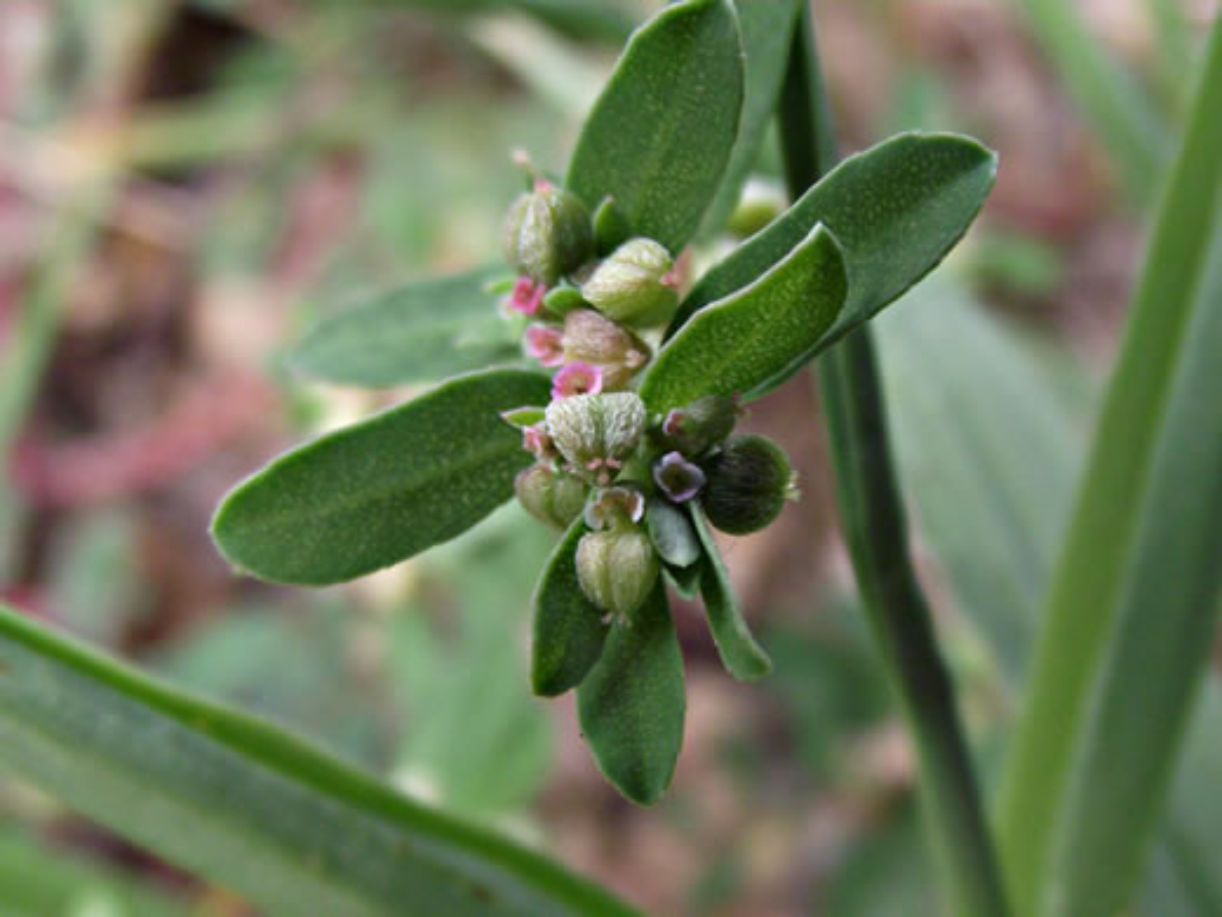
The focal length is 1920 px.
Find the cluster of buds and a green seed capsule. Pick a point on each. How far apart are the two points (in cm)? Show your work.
Cluster of buds: pixel (609, 412), depth ≈ 6.0 cm
Green seed capsule: pixel (548, 233), depth ≈ 6.5 cm
Gap in the image plane ≈ 0.7 cm
Depth gap = 6.5 - 6.0 = 0.5 cm
Total distance = √(gap in the image plane² + depth gap²) = √(0.7² + 0.5²) = 0.9 cm
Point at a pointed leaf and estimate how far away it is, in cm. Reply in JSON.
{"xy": [381, 485], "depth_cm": 6.4}
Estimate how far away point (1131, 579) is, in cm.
9.6
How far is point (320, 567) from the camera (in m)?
0.065
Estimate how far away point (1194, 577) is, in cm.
9.5
